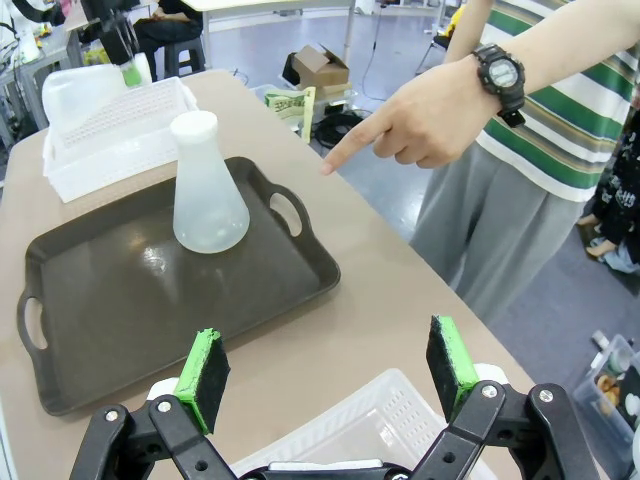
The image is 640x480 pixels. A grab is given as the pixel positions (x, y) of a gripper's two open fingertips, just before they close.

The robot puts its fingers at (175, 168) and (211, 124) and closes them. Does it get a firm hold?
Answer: Yes

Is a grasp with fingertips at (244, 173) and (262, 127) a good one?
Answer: No

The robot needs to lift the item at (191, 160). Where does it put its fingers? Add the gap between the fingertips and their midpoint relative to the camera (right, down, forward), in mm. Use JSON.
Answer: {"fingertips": [[175, 167], [223, 128]], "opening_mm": 84, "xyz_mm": [-132, -113, 371]}

